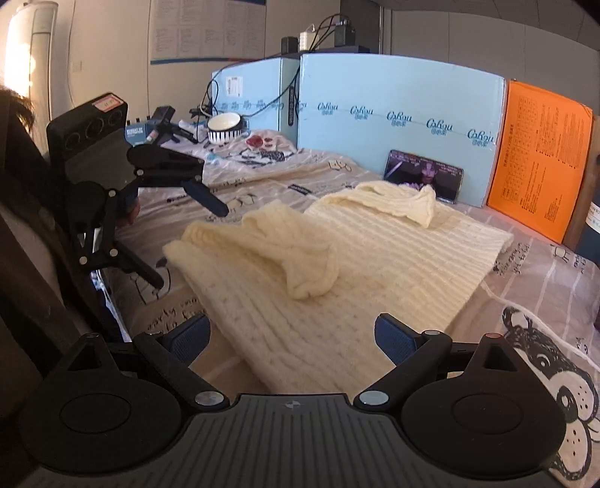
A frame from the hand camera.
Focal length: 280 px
> Which of the surface at (495, 133) or the surface at (66, 167) is the shorter distance from the camera? Tell me briefly.
Looks like the surface at (66, 167).
> Which of the surface at (473, 65) or the surface at (330, 139) is the shorter distance from the camera? Tell me briefly.
Looks like the surface at (330, 139).
> Which of the surface at (215, 303) or the surface at (173, 78) is the shorter distance from the camera? Tell me briefly.
Looks like the surface at (215, 303).
> The surface at (330, 139) from the surface at (66, 167), distance? Answer in centimetres. Tell me briefly.
Roughly 56.7 cm.
> Looking at this photo, what's the depth of the surface at (152, 53)? Answer in centimetres. Tell me briefly.
Roughly 167.6 cm.
